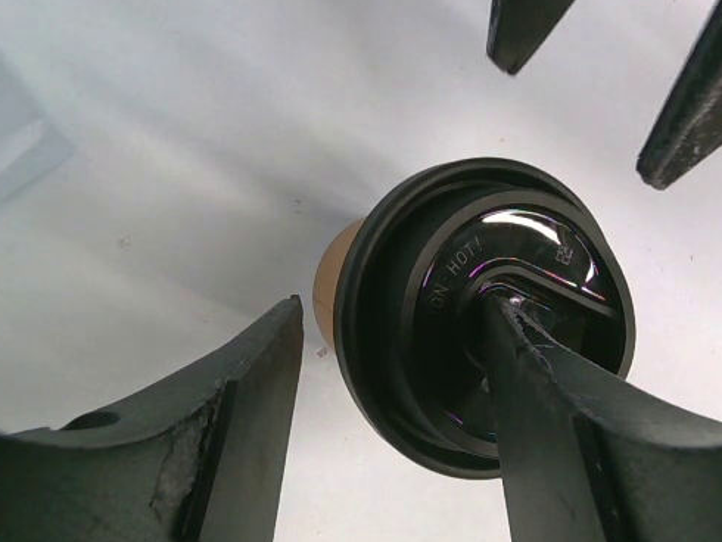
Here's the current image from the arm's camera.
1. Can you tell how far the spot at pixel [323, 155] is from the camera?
~0.232 m
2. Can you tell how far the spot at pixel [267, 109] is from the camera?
~0.224 m
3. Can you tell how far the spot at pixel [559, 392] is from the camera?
~0.085 m
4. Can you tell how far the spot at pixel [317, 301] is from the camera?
~0.226 m
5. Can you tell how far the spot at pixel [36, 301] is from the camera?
~0.203 m
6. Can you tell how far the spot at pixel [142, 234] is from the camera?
~0.212 m
